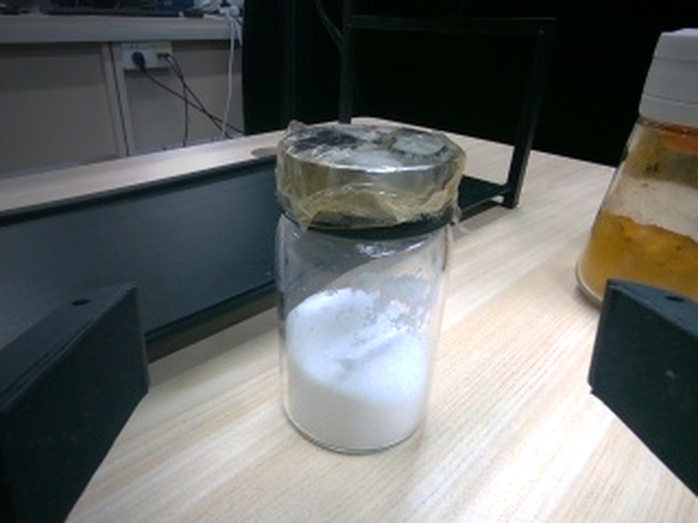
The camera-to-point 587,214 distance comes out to 43 centimeters.
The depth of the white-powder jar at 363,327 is 16 centimeters.
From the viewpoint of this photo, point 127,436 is 18 centimeters away.
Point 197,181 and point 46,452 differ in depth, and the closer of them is point 46,452.
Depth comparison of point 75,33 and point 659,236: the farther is point 75,33.
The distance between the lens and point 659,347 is 8 centimeters.
